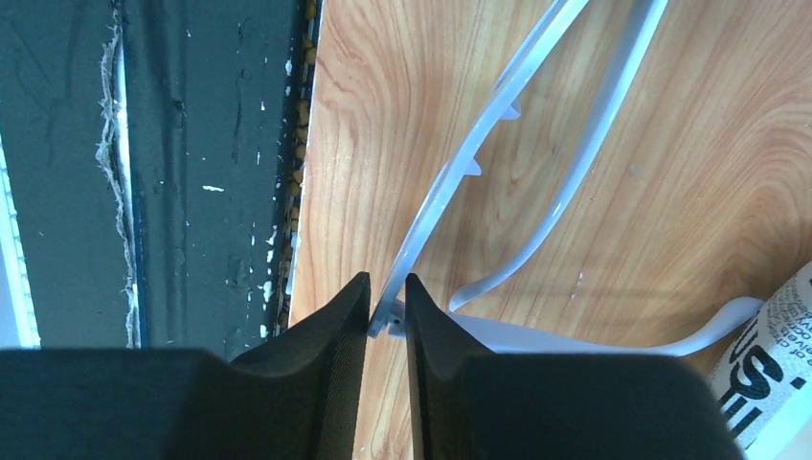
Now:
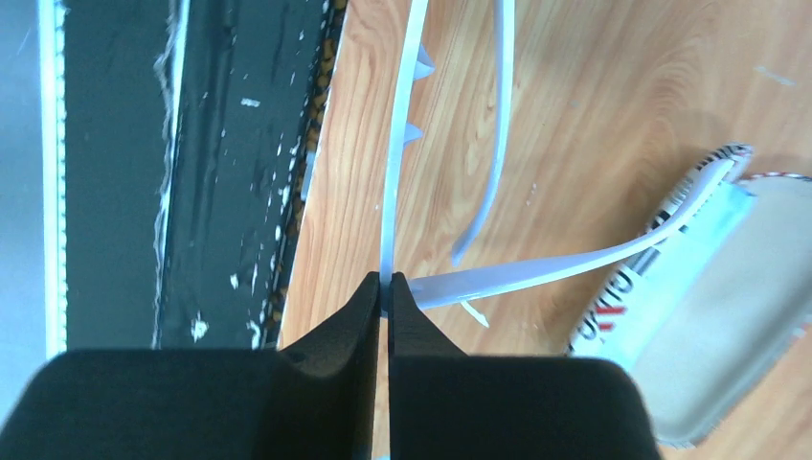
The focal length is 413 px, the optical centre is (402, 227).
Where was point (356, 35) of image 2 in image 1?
[330, 101]
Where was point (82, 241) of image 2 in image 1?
[57, 340]
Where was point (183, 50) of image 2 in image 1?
[127, 132]
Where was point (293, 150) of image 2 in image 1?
[270, 240]
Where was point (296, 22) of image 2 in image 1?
[255, 90]
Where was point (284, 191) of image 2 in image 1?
[265, 286]
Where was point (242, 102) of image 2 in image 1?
[204, 187]
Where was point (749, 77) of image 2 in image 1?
out of view
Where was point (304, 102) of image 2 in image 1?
[276, 184]
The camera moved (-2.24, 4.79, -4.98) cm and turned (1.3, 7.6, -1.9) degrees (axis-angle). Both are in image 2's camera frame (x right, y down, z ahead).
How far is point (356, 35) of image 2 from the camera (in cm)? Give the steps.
Same point in image 1: (330, 101)
Lens distortion: small
Corrected for the turn = (330, 101) rotated by (-1.3, -7.6, 1.9) degrees = (277, 104)
Disparity in x = 277 − 356 = -79 px
Pixels from centre = 277 − 402 = -125 px
Depth = (focal length × move right − pixels from centre × move ahead) ÷ disparity = (413 × (-2.24) − (-125) × (-4.98)) ÷ (-79) = (-925.12 − 622.5) ÷ (-79) = -1547.62 ÷ (-79) = 19.6 cm
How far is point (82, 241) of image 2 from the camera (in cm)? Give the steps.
Same point in image 1: (57, 340)
Lens distortion: small
Corrected for the turn = (57, 340) rotated by (-1.3, -7.6, 1.9) degrees = (-56, 352)
Disparity in x = -56 − 82 = -138 px
Pixels from centre = -56 − 402 = -458 px
Depth = (focal length × move right − pixels from centre × move ahead) ÷ disparity = (413 × (-2.24) − (-458) × (-4.98)) ÷ (-138) = (-925.12 − 2280.84) ÷ (-138) = -3205.96 ÷ (-138) = 23.2 cm
